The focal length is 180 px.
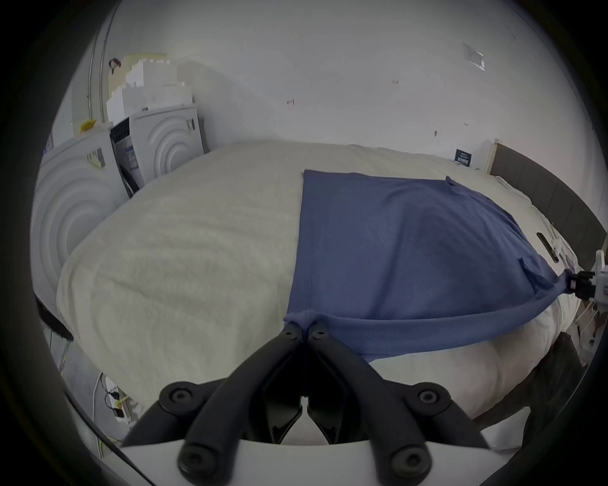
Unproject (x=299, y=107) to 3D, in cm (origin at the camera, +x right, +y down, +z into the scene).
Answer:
(-3.0, -83.9, 90.6)

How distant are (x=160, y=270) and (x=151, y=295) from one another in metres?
0.046

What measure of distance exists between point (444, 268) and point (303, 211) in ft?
0.820

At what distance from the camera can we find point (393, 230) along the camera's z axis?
27.1 centimetres

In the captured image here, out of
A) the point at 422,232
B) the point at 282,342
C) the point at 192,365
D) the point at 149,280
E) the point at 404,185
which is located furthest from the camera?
the point at 404,185

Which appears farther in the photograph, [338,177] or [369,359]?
[338,177]

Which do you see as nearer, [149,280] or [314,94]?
[149,280]

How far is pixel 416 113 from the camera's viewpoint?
815 millimetres

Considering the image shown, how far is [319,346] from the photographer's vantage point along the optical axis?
80 mm

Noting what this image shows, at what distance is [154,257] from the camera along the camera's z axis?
22.3 centimetres

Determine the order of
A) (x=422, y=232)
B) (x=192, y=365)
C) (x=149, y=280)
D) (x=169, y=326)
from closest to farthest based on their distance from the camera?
(x=192, y=365)
(x=169, y=326)
(x=149, y=280)
(x=422, y=232)

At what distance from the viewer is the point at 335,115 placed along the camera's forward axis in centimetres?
92.0

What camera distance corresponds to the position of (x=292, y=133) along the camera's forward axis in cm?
101.6

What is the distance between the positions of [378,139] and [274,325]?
1.227m

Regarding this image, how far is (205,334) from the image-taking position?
15.0cm

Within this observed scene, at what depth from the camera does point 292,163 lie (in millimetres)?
546

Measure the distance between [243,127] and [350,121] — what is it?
69.4 cm

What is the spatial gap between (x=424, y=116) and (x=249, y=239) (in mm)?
1332

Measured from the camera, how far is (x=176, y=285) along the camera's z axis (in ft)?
0.625

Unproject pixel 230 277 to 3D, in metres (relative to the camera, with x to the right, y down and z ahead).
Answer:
(-0.090, 0.041, 0.205)

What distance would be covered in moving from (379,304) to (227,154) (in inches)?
32.83

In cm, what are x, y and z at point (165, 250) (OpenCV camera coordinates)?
(-22.3, 1.2, 23.5)

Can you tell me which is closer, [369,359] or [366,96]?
[369,359]
